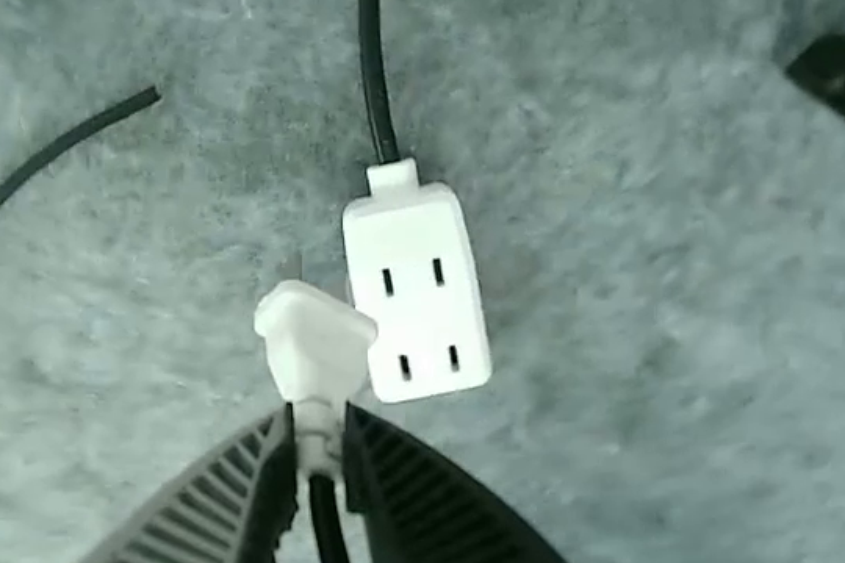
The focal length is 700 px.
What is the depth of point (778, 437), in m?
0.20
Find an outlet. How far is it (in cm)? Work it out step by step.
Position in the image: (415, 301)
Opposite edges: (390, 165), (436, 394)
Size in pixels = √((436 - 390)² + (394 - 165)²) = 234 px
True size ≈ 5.7 cm
Depth = focal length × true size / size in pixels = 700 × 5.7 / 234 = 17.1 cm
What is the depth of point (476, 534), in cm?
9.2
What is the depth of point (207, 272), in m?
0.19
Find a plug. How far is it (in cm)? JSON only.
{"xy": [315, 340], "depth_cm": 13.7}
